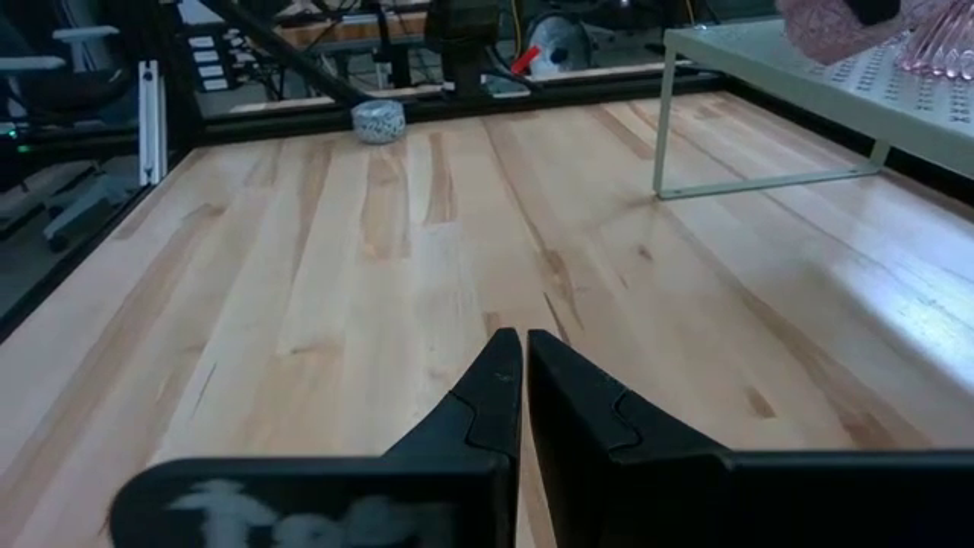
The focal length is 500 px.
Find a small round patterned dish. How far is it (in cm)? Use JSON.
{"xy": [376, 114], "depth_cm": 58.5}
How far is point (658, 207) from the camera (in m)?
0.423
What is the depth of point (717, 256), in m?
0.357
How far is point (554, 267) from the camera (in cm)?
35.9
